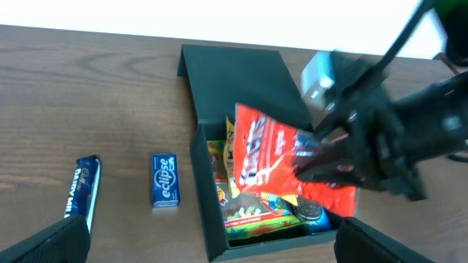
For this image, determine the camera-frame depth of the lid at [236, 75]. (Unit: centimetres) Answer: around 47.4 centimetres
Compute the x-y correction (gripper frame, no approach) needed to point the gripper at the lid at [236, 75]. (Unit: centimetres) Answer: 4.6 centimetres right, 4.2 centimetres down
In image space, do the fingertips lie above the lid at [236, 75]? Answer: no
